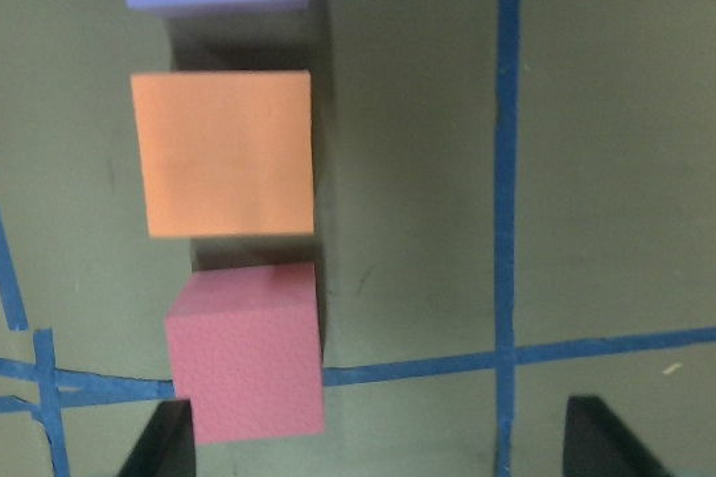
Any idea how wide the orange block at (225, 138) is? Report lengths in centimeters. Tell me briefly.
6.0 cm wide.
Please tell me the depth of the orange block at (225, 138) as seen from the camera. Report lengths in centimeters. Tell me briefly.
Maybe 21.7 cm.
